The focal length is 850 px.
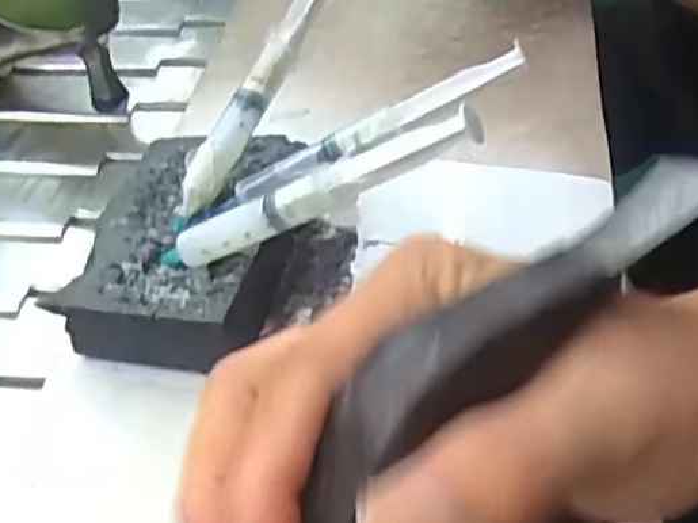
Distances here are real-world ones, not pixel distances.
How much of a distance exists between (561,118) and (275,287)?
21.1 cm

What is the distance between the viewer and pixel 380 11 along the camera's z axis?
1.932 feet

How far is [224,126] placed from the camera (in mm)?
392

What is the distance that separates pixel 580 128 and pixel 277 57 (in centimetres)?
19.4

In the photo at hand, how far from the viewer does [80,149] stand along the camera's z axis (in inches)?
24.35

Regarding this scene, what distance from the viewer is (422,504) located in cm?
14.4

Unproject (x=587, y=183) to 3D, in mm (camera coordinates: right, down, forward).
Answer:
(127, -42, 451)

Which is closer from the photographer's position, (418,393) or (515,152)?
(418,393)

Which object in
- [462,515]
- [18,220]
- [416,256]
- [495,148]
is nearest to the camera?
[462,515]

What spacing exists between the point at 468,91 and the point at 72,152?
1.194 feet

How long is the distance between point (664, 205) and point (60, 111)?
54.8 centimetres

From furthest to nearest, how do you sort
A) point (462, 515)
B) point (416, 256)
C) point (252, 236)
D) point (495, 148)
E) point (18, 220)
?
1. point (18, 220)
2. point (495, 148)
3. point (252, 236)
4. point (416, 256)
5. point (462, 515)

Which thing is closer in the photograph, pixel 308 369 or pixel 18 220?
pixel 308 369

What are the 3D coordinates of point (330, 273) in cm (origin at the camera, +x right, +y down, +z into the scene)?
(-0.9, 0.6, 40.7)

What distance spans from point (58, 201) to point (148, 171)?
174 mm

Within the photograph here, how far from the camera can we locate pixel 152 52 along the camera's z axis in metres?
0.693

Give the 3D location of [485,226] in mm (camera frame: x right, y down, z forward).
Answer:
(78, -20, 484)

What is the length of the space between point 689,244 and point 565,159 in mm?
338

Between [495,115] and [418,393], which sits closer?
[418,393]

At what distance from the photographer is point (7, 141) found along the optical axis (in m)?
0.629

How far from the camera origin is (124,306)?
0.351m

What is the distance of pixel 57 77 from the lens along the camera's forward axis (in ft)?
2.223

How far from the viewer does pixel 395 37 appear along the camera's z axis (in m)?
0.567
